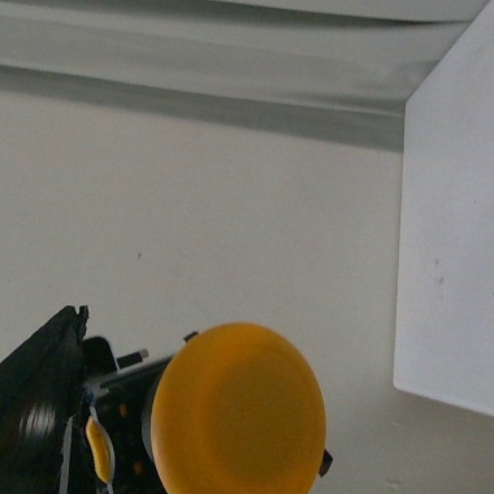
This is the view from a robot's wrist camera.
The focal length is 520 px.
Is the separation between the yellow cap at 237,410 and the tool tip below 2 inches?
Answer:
Yes.
